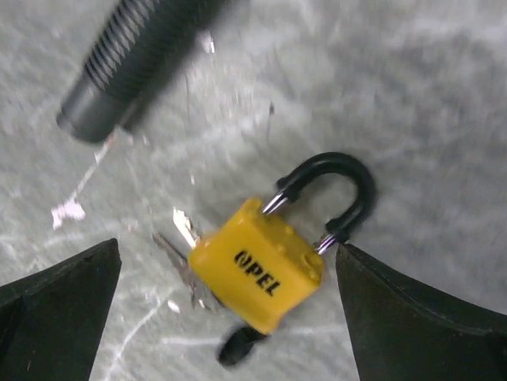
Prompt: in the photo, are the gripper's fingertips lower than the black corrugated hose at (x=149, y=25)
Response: Yes.

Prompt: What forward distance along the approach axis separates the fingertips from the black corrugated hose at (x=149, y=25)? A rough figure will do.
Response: 5 centimetres more.

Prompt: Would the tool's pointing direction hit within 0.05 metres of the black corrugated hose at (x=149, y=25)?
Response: no

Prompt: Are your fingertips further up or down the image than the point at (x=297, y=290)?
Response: The fingertips are further up in the image.

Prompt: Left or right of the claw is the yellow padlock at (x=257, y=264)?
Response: It's right for the yellow padlock at (x=257, y=264).

